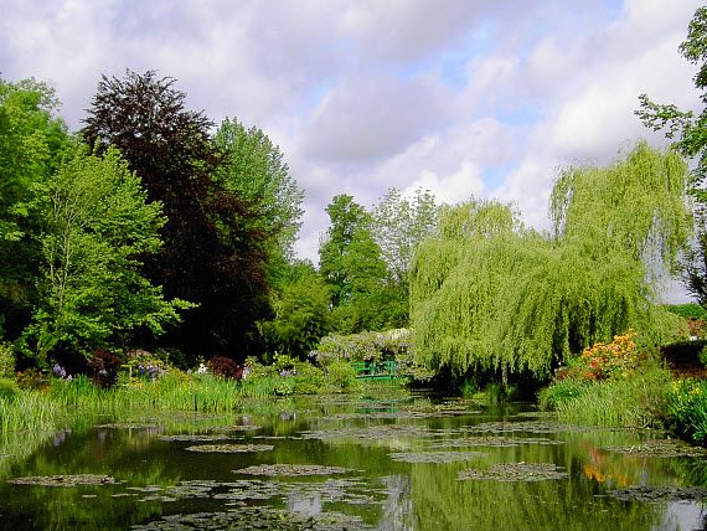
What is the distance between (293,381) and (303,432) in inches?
561

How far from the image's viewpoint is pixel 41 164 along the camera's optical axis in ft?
83.7

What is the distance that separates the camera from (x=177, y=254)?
28.4 m

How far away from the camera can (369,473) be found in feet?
34.6

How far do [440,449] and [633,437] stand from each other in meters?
3.80

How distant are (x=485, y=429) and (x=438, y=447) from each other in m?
2.77

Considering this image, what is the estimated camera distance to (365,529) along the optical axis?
720 cm

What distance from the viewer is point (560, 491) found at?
29.2 ft

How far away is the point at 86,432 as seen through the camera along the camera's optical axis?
15.6 metres

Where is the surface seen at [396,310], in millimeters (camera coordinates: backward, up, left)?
(-50454, -2734, -2570)

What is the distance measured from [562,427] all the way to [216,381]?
42.1 ft

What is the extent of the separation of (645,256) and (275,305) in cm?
1650

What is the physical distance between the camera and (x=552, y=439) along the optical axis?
45.8 ft

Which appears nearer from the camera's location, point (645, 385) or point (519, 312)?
point (645, 385)

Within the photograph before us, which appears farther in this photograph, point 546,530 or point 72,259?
point 72,259

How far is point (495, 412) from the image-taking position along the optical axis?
2051 cm

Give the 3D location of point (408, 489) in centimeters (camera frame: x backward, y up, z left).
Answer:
(-925, -249, -61)

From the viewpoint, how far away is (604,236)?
22657 millimetres

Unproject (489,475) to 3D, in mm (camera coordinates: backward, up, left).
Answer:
(-9990, -2515, -1623)

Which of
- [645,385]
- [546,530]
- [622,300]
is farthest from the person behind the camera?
[622,300]

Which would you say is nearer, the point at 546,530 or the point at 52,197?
the point at 546,530

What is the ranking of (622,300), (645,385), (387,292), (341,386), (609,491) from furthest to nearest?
(387,292), (341,386), (622,300), (645,385), (609,491)

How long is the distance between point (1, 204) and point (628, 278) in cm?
1647
